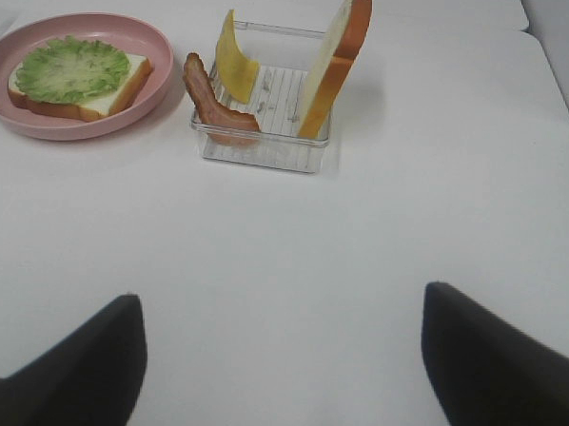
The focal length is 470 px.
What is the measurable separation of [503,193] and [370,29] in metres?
0.301

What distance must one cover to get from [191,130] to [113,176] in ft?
0.314

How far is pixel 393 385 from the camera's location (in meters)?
0.351

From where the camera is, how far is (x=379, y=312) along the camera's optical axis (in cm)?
38.5

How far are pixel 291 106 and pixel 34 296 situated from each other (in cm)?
32.0

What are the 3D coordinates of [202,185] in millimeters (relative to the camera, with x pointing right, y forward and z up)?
(-79, 456, 26)

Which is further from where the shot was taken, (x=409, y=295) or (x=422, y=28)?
(x=422, y=28)

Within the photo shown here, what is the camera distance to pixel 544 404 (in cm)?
7.3

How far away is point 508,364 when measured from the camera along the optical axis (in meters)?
0.083

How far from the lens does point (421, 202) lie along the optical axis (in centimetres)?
46.1

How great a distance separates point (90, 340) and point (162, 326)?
28.6 centimetres

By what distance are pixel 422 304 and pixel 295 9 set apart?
46.0 centimetres

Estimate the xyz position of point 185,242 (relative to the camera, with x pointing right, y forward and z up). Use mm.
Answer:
(-87, 414, -26)

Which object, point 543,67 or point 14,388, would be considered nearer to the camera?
point 14,388

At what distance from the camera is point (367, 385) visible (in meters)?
0.349

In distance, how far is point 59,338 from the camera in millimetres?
356

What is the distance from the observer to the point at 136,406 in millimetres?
330

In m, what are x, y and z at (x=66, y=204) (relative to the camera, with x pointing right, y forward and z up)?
(-0.198, 0.431, 0.007)

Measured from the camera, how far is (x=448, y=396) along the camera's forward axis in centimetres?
10.9

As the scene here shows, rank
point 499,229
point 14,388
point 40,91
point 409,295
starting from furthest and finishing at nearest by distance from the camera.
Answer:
point 40,91, point 499,229, point 409,295, point 14,388

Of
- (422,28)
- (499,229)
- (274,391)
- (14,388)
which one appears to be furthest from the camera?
(422,28)

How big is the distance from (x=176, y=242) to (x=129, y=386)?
0.312 m

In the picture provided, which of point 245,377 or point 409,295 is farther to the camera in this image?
point 409,295
